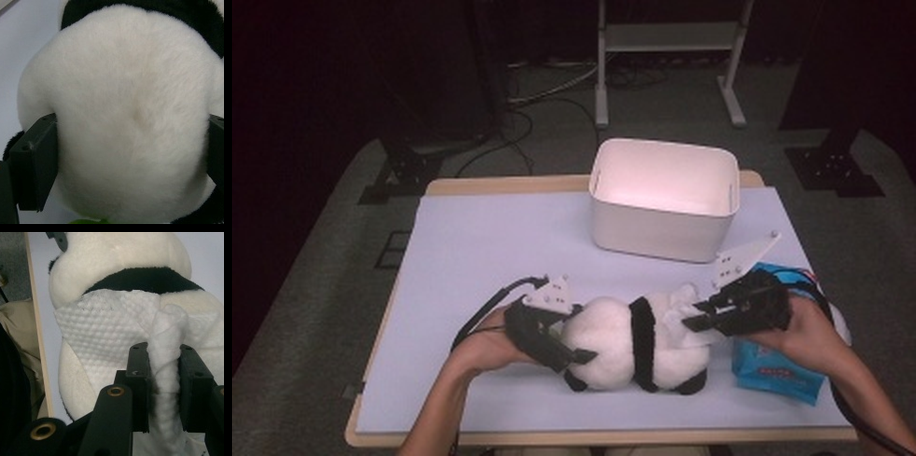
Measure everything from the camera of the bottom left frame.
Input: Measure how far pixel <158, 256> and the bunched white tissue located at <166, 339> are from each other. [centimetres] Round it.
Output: About 9 centimetres.
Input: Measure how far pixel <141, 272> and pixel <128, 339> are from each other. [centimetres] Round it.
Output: About 6 centimetres.
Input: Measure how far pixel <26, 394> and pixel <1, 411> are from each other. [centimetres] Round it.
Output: About 4 centimetres.
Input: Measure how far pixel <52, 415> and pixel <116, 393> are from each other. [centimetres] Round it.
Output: About 18 centimetres.
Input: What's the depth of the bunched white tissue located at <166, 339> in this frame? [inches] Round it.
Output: About 4 inches.
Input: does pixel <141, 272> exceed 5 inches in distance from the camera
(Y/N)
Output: Y.
